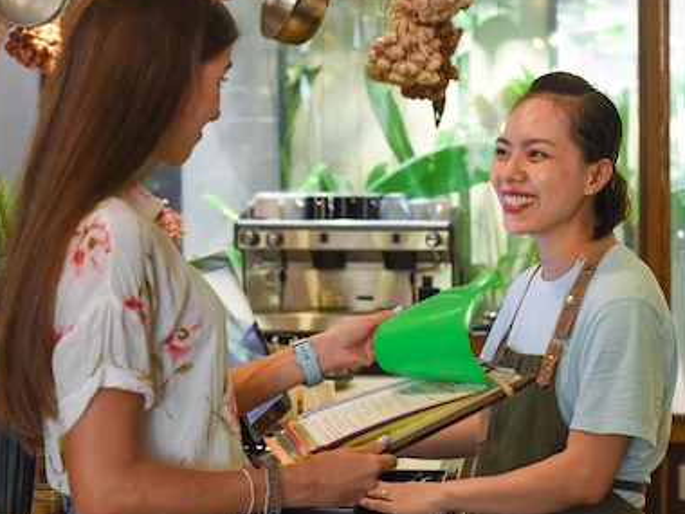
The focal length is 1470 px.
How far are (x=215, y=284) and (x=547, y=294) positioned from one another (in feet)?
2.60

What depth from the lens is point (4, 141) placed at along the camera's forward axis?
5215 millimetres

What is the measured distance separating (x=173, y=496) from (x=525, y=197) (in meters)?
0.81

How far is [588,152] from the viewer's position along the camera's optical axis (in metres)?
2.16

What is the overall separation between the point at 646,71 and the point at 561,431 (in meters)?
3.19

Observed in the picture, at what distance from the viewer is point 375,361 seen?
7.19ft

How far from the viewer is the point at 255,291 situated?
5106mm

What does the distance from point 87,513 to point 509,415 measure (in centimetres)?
83

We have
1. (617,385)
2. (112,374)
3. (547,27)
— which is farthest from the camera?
(547,27)

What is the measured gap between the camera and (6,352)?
1.62 meters

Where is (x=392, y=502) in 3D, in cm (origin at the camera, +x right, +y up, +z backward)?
(7, -33, -199)

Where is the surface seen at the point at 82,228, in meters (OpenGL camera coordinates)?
(-0.27, 0.03, -1.57)

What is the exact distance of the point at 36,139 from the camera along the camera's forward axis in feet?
5.31

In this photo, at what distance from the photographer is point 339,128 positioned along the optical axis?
5.47 meters

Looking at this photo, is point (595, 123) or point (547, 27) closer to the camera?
point (595, 123)

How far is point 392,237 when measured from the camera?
4.92 m

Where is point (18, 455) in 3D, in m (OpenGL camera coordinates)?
(-0.46, -0.28, -2.13)

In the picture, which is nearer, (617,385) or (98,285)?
(98,285)

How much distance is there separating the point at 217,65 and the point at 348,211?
3.48m

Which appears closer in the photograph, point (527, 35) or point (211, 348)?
point (211, 348)

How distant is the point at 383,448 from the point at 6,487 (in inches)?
23.6

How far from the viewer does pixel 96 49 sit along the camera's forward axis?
1580 mm

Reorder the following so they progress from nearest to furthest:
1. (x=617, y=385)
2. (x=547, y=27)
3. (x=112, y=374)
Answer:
(x=112, y=374)
(x=617, y=385)
(x=547, y=27)
